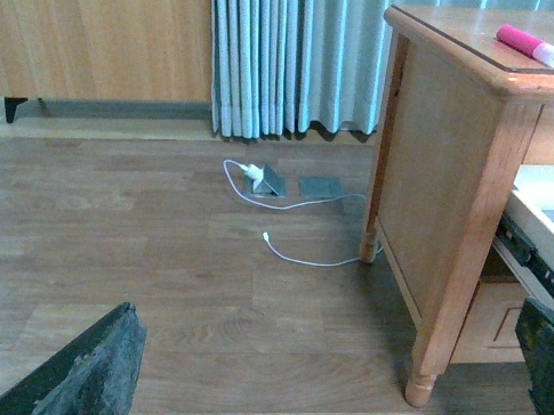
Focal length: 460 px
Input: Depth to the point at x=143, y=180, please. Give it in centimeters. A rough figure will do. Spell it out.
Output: One hundred twenty-five centimetres.
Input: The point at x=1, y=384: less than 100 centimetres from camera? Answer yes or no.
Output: Yes.
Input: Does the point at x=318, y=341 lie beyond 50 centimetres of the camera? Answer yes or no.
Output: Yes.
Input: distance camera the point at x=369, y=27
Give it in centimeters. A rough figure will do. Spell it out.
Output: One hundred thirty-seven centimetres.
